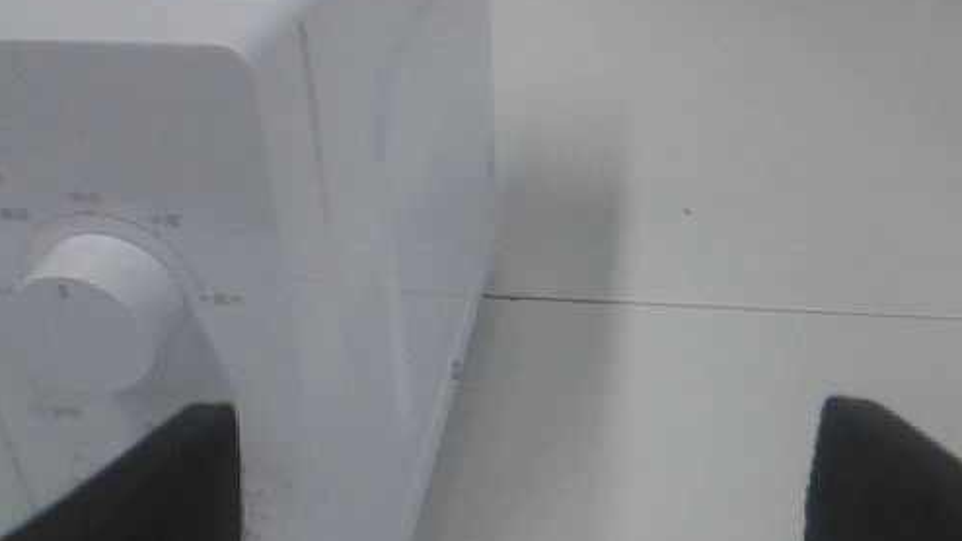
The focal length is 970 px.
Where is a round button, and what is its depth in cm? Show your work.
Location: (100, 304)
Edges: (47, 383), (137, 248)
Size in pixels = √((137 − 47)² + (383 − 248)²) = 162 px
True size ≈ 4.2 cm
Depth = focal length × true size / size in pixels = 970 × 4.2 / 162 = 25.1 cm
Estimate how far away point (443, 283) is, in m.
0.42
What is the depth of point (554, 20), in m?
0.93
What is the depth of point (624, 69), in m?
0.83
